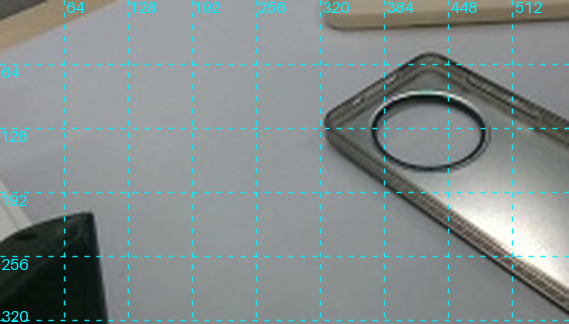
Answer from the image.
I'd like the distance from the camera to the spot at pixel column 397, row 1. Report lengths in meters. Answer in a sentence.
The photo places the spot at pixel column 397, row 1 at a depth of 0.377 m.
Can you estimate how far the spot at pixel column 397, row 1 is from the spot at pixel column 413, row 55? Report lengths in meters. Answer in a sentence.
Going straight from the spot at pixel column 413, row 55 to the spot at pixel column 397, row 1 covers 0.061 m.
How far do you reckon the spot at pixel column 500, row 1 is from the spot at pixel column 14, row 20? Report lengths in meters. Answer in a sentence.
The spot at pixel column 14, row 20 lies at a distance from the spot at pixel column 500, row 1 of about 0.373 m.
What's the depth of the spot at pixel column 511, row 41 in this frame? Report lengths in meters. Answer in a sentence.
The spot at pixel column 511, row 41 sits 0.330 m from the camera.
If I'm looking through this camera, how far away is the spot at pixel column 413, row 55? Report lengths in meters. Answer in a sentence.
In this image, the depth of the spot at pixel column 413, row 55 is roughly 0.333 m.
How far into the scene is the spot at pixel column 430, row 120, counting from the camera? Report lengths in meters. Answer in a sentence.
The camera is separated from the spot at pixel column 430, row 120 by 0.289 m.
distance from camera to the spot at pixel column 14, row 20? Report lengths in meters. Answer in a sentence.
Along the camera's viewing axis, the spot at pixel column 14, row 20 is 0.490 m out.
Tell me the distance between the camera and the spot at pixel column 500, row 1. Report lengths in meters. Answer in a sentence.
The distance between the camera and the spot at pixel column 500, row 1 comes out to 0.361 m.
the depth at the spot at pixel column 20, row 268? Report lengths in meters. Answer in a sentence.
The spot at pixel column 20, row 268 sits 0.075 m from the camera.
